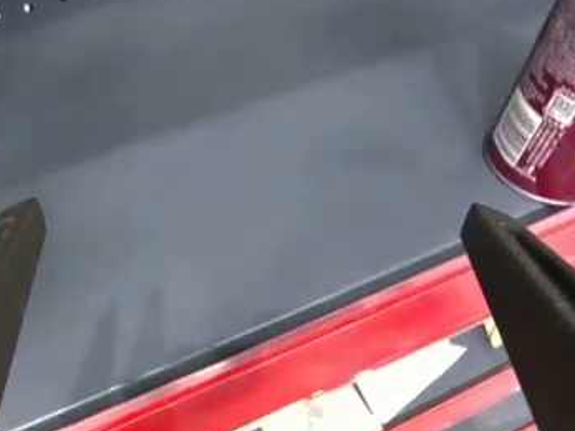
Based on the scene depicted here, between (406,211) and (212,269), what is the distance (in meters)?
0.103

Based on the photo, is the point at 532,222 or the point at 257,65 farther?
the point at 257,65

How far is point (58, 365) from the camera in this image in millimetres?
223

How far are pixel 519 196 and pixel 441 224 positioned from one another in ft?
0.154

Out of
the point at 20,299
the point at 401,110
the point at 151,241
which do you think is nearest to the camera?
the point at 20,299

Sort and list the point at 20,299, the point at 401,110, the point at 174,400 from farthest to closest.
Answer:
the point at 401,110, the point at 174,400, the point at 20,299

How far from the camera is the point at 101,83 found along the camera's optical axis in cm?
34.1

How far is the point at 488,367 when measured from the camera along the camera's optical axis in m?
0.677

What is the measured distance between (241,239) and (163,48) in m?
0.168

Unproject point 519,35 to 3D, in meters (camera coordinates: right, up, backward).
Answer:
(0.148, 0.116, -0.380)

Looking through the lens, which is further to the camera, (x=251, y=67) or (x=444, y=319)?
(x=251, y=67)

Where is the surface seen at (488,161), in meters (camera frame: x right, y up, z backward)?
(0.106, 0.028, -0.309)

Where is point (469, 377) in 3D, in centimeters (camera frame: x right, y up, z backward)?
(21.3, -19.2, -66.6)

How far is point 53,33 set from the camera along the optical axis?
0.373m

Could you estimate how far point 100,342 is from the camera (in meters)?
0.231

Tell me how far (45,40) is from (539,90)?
306mm

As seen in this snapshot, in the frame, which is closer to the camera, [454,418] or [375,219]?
[375,219]

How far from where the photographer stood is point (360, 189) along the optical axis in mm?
294

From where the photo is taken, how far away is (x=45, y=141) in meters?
0.308

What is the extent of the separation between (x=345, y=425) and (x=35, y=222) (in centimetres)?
55.2

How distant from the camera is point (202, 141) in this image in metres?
0.312

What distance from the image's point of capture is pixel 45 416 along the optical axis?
209 millimetres

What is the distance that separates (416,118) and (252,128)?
95 millimetres
